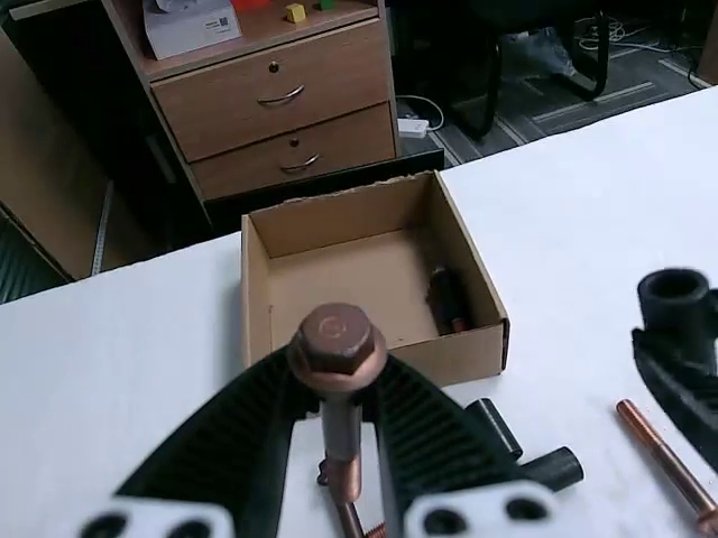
Depth reading at the loose bolt at [662, 457]? Reply in plain English.
0.269 m, roughly.
Who's farther from the camera here, the point at [563, 187] or the cardboard box at [449, 359]? Reply in plain English.
The point at [563, 187], it's more distant.
Estimate how far the point at [563, 187] lies from the loose bolt at [662, 457] in the physical scene. Reply in plain English.
Looks like 0.240 m.
Would the point at [641, 398] be farther from the viewpoint than the point at [504, 470]?
yes
